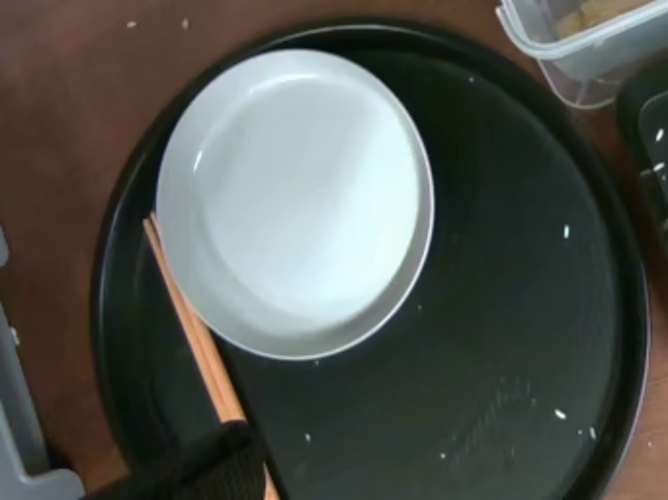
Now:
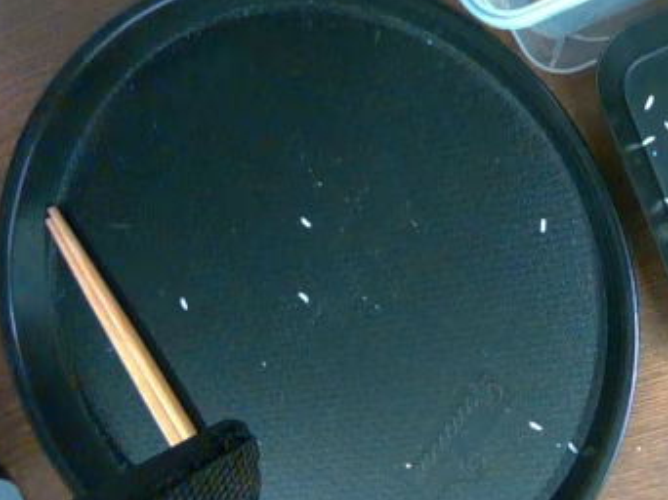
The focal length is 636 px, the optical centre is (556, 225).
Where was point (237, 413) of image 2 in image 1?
[288, 407]
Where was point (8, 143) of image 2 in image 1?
[114, 168]
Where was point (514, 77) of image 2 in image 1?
[544, 108]
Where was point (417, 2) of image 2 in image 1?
[467, 52]
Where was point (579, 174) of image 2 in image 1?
[599, 194]
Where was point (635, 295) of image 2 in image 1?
[648, 300]
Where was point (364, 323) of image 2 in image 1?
[408, 325]
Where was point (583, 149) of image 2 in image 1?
[603, 172]
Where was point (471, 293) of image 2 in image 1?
[503, 299]
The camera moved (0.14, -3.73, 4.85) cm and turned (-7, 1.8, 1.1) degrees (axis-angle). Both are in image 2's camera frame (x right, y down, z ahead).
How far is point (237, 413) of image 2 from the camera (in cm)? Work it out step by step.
Match in image 1: (288, 407)
Lens distortion: small
With the camera's turn undone = (288, 407) rotated by (7, -1.8, -1.1) degrees = (275, 332)
Disparity in y = 332 − 413 = -81 px
Pixels from centre = 332 − 225 = 107 px
Depth = (focal length × move down − pixels from centre × move ahead) / disparity = (636 × (-3.73) − 107 × 4.85) / (-81) = (-2372.28 − 518.95) / (-81) = -2891.23 / (-81) = 35.7 cm
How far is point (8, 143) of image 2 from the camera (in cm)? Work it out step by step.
Match in image 1: (114, 168)
Lens distortion: too large to triangulate
Depth ≈ 37.1 cm
